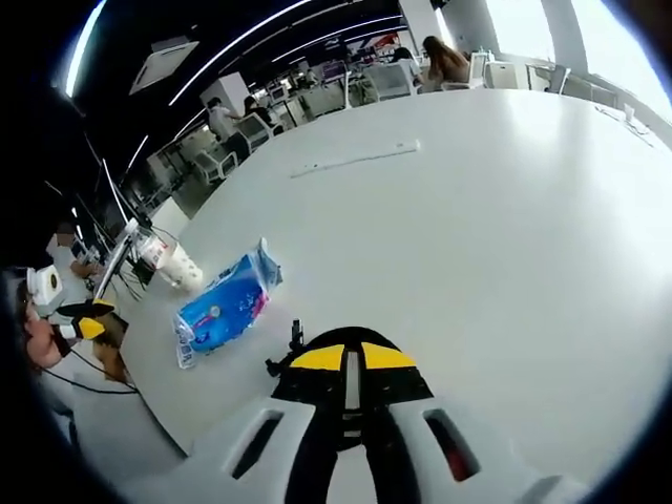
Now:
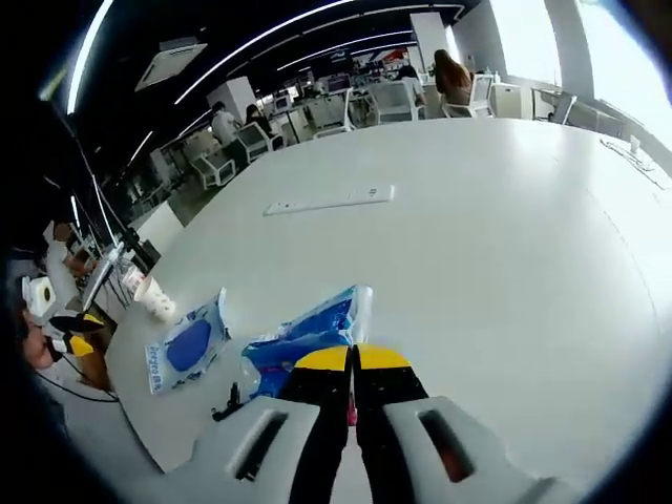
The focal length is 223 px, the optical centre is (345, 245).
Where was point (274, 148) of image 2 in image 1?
[275, 136]
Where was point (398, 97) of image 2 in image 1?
[396, 78]
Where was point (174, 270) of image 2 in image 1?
[196, 244]
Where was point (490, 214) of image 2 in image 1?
[505, 155]
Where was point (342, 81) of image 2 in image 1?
[337, 67]
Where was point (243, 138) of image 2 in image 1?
[243, 130]
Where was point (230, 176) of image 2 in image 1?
[233, 168]
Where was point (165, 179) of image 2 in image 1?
[164, 181]
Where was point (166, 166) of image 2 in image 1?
[164, 169]
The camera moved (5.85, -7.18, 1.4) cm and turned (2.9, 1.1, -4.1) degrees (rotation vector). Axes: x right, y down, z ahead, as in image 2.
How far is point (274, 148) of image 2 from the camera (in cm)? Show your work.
Same point in image 1: (275, 136)
Lens distortion: too large to triangulate
Estimated depth ≈ 264.1 cm
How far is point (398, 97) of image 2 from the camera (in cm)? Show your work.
Same point in image 1: (396, 78)
Lens distortion: too large to triangulate
Estimated depth ≈ 189.5 cm
